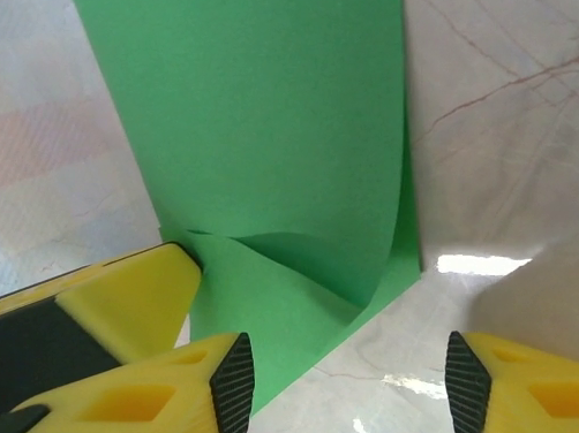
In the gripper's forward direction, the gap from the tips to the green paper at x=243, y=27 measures 3.6 cm.
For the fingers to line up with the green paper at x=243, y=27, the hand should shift 2.3 cm to the left.
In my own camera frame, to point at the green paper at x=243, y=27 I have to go up.
